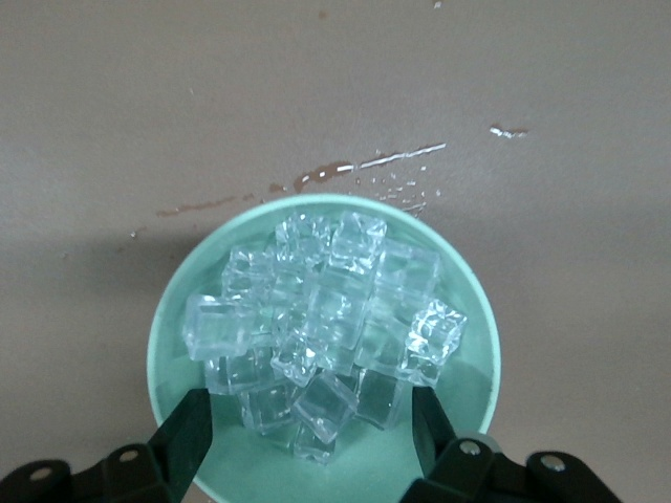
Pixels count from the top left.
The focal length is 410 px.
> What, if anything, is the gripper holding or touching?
The gripper does not appear to be holding anything; its fingers are open over the bowl.
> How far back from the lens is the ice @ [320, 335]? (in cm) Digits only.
17.7
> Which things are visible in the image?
A pale green bowl, clear ice cubes, splashes of liquid, a greyish-brown surface and two black gripper fingers are visible.
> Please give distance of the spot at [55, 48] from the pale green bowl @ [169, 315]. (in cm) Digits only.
14.5
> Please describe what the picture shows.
The picture shows a pale green bowl containing a pile of clear ice cubes on a greyish-brown surface with splashes of liquid, with two black gripper fingers at the lower edge.
